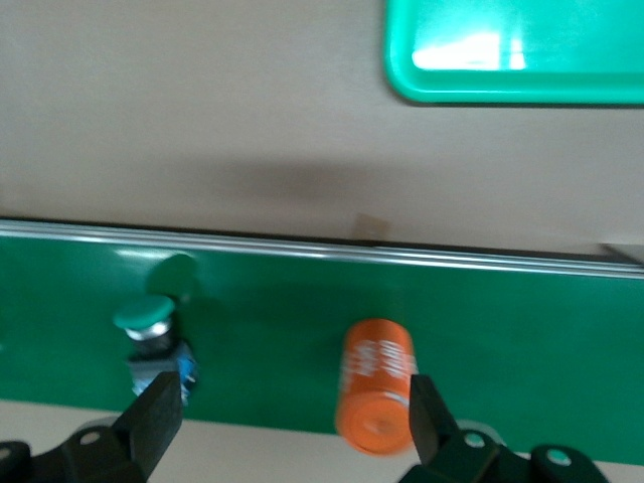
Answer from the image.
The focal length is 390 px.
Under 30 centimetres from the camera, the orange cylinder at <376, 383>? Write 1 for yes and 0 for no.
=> 1
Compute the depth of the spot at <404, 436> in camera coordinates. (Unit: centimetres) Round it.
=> 20 centimetres.
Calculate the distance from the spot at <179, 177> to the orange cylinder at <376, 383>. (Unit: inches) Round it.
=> 9 inches.
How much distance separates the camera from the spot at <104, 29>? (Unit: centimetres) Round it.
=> 30 centimetres.
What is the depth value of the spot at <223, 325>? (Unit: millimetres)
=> 286 millimetres.
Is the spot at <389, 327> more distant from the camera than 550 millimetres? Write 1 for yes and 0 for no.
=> 0
